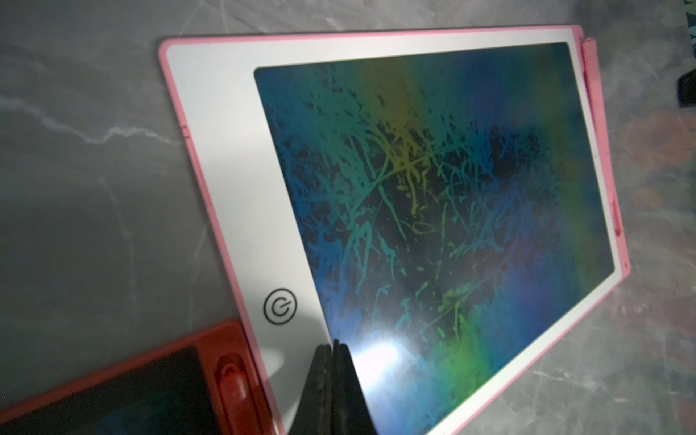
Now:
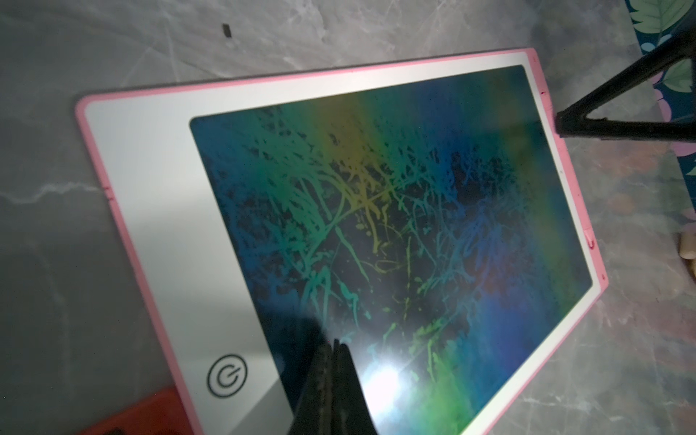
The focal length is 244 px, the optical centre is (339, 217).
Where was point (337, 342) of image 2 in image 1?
moved
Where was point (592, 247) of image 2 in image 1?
[618, 234]
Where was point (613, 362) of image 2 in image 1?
[623, 348]
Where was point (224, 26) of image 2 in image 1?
out of view
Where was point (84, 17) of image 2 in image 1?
out of view
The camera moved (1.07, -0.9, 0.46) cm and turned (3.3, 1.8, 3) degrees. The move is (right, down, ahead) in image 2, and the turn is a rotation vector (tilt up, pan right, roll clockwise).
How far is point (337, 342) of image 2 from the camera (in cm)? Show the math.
Match in image 1: it moved, so can't triangulate
Depth by eye ≈ 9.3 cm
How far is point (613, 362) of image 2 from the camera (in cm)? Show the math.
Match in image 1: (623, 348)
Lens distortion: small, but non-square pixels can throw off triangulation
Depth by eye ≈ 18.2 cm
